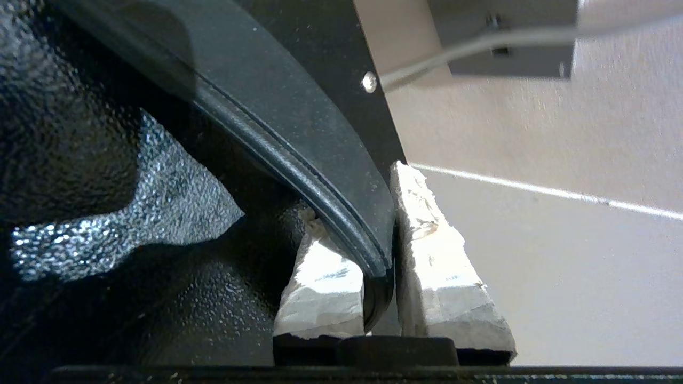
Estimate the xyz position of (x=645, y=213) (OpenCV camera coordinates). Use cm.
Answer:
(34.5, 2.2, 38.9)

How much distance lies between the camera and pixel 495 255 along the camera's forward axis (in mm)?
444

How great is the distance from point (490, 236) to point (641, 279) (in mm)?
158

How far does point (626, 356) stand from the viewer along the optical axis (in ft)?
1.14

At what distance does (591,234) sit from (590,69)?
0.24m

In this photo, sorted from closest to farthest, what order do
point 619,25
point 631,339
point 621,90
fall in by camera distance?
point 619,25 → point 621,90 → point 631,339

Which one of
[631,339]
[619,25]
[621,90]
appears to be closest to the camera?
[619,25]

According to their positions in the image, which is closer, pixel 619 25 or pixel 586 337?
pixel 619 25

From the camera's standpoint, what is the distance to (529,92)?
11.35 inches

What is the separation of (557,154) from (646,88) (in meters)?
0.12

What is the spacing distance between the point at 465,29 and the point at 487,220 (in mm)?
291

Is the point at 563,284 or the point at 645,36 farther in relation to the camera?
the point at 563,284

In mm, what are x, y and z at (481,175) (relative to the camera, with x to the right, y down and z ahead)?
(190, -26, 472)

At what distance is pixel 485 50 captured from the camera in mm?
255

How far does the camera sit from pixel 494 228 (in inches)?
18.00

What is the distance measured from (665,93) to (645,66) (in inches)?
1.33

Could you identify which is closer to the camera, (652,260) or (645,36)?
(645,36)

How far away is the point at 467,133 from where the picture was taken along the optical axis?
0.39 m

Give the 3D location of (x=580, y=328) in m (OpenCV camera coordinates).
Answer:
(0.260, 0.146, 0.374)

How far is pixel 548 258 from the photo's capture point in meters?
0.41

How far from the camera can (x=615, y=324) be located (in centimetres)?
36.2

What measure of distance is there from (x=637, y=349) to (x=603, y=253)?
100 mm

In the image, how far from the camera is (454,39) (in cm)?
25.4
